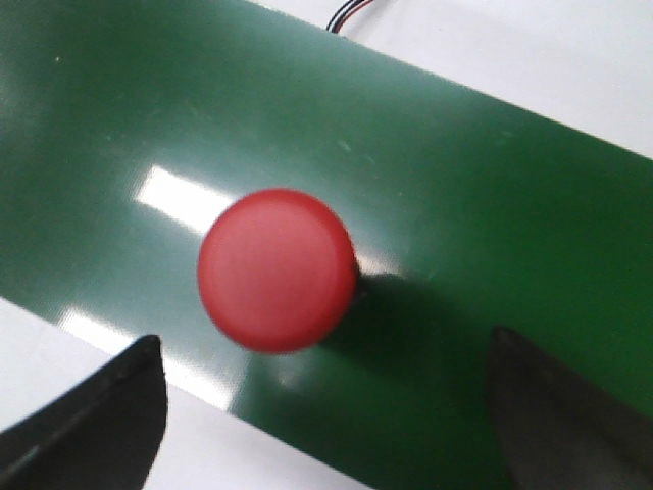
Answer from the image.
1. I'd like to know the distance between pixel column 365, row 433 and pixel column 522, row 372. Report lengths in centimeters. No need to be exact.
10 centimeters
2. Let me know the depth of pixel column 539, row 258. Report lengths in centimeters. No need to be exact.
19 centimeters
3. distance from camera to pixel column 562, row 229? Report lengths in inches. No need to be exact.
7 inches
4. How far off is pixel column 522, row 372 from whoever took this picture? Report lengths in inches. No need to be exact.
4 inches
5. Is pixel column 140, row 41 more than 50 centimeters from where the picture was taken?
no
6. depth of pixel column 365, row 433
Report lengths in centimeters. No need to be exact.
18 centimeters
